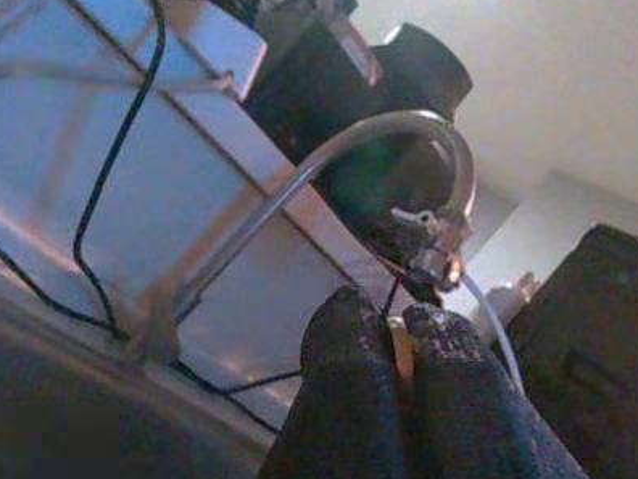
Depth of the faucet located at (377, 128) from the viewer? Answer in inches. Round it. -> Approximately 23 inches.
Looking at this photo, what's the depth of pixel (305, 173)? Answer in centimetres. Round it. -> Approximately 60 centimetres.
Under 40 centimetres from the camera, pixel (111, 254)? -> No.
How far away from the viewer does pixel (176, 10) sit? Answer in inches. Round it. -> Approximately 21 inches.
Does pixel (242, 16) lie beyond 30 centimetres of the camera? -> Yes.
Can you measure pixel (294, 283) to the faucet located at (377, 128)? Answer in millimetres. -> Approximately 218 millimetres.
